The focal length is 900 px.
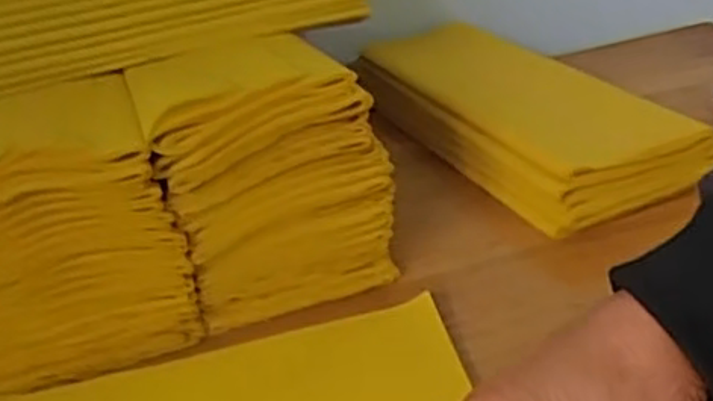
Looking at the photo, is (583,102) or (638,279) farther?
(583,102)

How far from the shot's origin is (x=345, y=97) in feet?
1.619

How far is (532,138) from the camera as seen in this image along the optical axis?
1.891 feet

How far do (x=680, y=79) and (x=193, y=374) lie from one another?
0.487 m

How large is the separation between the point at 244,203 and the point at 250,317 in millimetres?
73

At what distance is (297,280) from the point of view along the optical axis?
1.748 ft

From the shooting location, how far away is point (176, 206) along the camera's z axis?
0.490 m

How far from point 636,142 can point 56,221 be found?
346 millimetres

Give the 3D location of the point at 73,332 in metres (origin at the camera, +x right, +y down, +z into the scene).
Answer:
(-0.155, 0.072, 0.497)

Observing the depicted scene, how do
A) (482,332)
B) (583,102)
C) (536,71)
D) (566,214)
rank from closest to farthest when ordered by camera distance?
(482,332) < (566,214) < (583,102) < (536,71)

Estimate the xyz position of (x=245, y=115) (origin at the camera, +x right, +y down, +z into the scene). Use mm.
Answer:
(-59, -45, 482)

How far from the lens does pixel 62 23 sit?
1.998 ft

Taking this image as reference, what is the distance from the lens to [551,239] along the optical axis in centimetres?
56.2

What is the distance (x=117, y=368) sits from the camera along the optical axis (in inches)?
20.30

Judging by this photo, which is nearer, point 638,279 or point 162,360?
point 638,279

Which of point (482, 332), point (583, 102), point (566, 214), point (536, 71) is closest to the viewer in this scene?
point (482, 332)

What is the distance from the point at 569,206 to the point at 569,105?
98 mm

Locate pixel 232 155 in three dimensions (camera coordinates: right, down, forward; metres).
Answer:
(-0.067, -0.024, 0.488)

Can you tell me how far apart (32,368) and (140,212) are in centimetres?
10.8

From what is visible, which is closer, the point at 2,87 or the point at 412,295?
the point at 412,295

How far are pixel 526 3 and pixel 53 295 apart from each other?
2.000 ft

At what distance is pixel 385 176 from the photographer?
524mm

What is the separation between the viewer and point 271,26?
0.638 m
